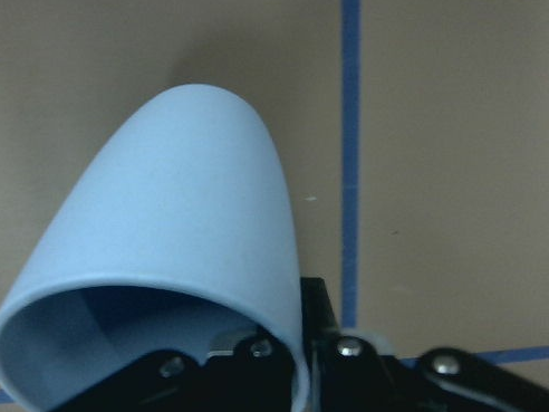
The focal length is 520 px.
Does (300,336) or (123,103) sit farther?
(123,103)

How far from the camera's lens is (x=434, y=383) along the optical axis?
0.105 metres

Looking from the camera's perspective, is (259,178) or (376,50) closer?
(259,178)

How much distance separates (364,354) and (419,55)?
0.216 metres

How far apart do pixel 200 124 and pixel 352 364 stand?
8.9 centimetres

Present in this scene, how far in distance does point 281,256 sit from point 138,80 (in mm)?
146

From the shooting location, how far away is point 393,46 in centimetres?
27.9

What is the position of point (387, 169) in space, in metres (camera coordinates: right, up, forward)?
(0.065, 0.021, 0.300)

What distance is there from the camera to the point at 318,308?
136mm

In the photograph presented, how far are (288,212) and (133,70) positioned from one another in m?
0.126

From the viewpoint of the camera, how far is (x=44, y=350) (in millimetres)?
153

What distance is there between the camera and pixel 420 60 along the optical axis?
11.26 inches

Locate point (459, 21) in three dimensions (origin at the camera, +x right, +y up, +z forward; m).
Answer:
(0.101, 0.101, 0.285)

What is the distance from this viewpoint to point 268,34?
25.8cm

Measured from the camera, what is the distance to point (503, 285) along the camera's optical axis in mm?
348

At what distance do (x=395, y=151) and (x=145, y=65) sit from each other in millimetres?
145

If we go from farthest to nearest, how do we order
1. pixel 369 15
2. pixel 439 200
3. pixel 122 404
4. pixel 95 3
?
pixel 439 200 → pixel 369 15 → pixel 95 3 → pixel 122 404

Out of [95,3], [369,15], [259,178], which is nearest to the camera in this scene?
[259,178]

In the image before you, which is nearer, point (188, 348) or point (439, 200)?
point (188, 348)

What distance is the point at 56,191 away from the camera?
25.3cm

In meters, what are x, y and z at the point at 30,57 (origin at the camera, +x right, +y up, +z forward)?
(-0.112, 0.068, 0.232)

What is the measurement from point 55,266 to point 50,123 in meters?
0.149

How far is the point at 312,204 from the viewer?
0.963ft
